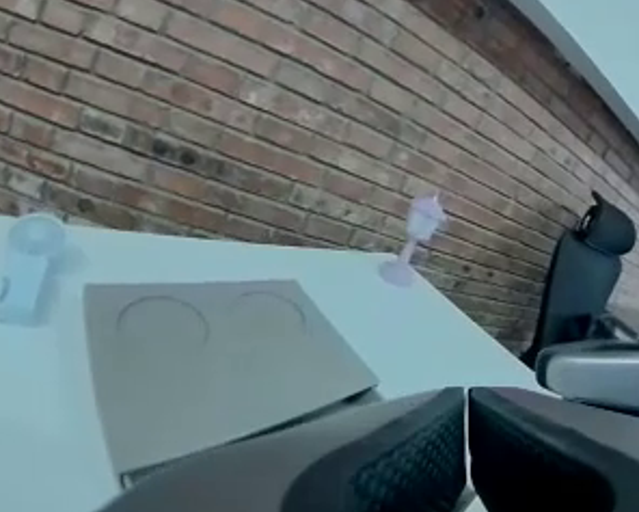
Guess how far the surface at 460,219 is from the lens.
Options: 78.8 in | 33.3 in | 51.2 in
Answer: 33.3 in
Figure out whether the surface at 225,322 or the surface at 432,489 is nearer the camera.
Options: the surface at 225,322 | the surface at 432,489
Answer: the surface at 432,489
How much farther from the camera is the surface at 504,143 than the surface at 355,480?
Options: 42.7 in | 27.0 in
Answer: 27.0 in
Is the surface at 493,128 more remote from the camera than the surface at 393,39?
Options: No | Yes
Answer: Yes
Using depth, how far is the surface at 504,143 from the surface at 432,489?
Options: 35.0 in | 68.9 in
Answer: 35.0 in
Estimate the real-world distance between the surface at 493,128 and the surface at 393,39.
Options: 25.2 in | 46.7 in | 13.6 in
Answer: 13.6 in
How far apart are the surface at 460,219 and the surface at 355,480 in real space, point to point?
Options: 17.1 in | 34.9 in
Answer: 34.9 in
